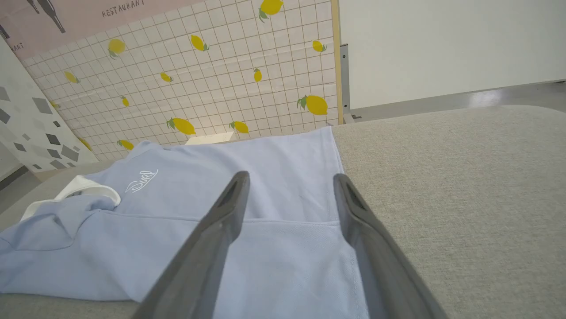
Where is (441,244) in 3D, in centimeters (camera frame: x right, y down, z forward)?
(13.2, 7.1, 17.8)

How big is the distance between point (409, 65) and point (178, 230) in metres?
1.04

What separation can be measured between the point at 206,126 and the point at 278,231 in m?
0.85

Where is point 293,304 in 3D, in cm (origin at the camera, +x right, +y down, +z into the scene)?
(0.8, 11.2, 16.7)

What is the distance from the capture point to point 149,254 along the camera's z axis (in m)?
0.23

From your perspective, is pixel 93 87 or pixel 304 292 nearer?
pixel 304 292

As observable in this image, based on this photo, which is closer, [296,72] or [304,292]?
[304,292]

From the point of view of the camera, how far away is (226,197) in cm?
9.5

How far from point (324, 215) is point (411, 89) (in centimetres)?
98.5

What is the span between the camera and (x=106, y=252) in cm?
24.2

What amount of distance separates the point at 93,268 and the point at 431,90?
3.987 ft

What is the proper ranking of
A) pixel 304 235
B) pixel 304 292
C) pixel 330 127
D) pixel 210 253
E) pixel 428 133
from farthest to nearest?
pixel 330 127
pixel 428 133
pixel 304 235
pixel 304 292
pixel 210 253

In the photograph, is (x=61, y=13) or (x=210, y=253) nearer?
(x=210, y=253)

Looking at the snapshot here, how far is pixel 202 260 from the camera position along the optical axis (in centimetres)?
6.6

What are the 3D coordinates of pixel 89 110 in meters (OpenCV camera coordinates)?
(-0.881, -0.221, 0.965)

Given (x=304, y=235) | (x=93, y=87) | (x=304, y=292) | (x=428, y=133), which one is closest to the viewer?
(x=304, y=292)

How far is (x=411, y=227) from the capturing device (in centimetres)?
19.7

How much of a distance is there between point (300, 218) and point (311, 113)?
0.71 m

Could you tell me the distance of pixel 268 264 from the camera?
0.642 ft

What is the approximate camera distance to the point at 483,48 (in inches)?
33.38

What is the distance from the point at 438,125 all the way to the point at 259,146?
283 millimetres

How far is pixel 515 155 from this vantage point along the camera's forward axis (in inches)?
9.53

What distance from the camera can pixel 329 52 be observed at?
0.76 m
